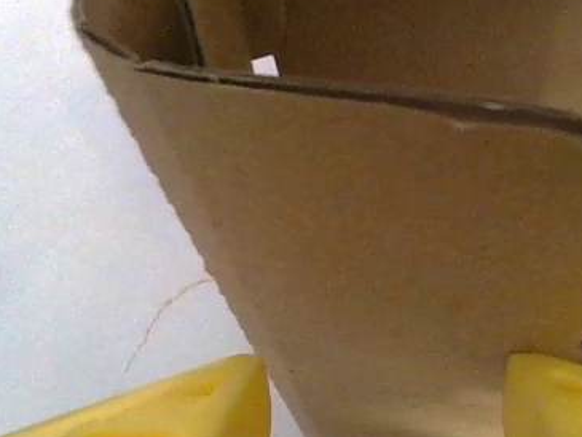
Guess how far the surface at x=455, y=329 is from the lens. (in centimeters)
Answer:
I'd say 8.7 cm.
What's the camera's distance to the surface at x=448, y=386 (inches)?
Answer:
Around 4.1 in.
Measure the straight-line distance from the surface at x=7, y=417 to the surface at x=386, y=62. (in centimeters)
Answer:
Close to 16.6 cm.
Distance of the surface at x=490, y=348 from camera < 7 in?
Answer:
yes
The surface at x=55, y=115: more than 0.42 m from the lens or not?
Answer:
no
